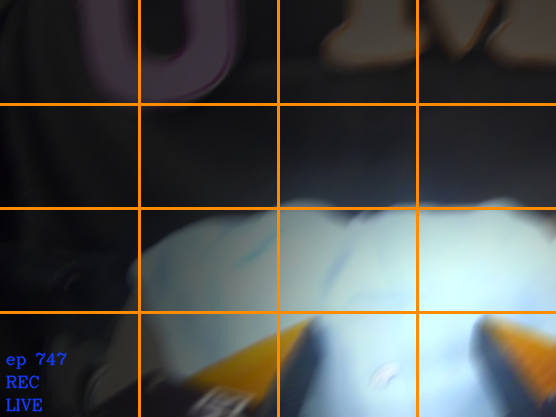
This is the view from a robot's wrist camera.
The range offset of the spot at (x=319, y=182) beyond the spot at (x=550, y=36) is 23.0 centimetres.
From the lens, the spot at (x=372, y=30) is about 29.4 centimetres away.
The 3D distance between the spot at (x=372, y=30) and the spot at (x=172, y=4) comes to 26.7 centimetres.
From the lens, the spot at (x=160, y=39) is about 35.6 centimetres away.
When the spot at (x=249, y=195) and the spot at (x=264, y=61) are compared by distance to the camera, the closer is the spot at (x=264, y=61).
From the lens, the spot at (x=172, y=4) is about 31.7 centimetres away.
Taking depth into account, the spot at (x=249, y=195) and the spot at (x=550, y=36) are 50.0 centimetres apart.
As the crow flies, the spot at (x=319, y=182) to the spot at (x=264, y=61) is 20.9 centimetres.
